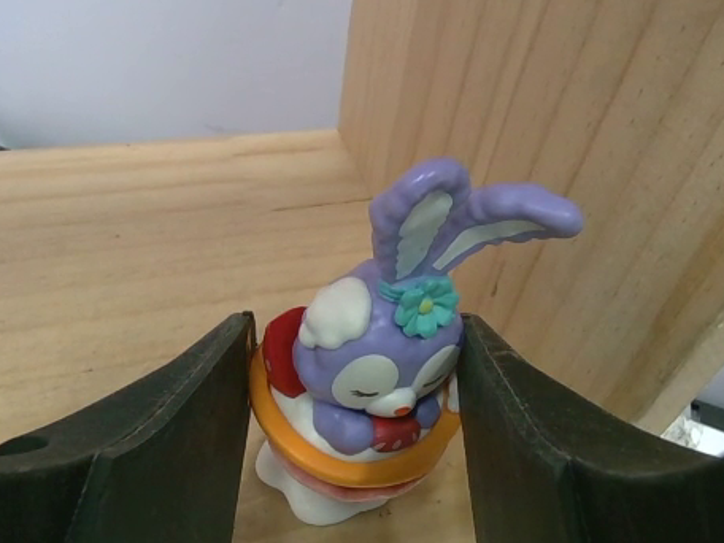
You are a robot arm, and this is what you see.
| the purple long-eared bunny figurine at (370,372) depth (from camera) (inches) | 4.8 |
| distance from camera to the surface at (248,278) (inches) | 8.9 |
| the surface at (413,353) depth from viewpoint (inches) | 4.8 |
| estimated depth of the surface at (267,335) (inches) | 5.4 |
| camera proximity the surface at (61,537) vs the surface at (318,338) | surface at (61,537) |
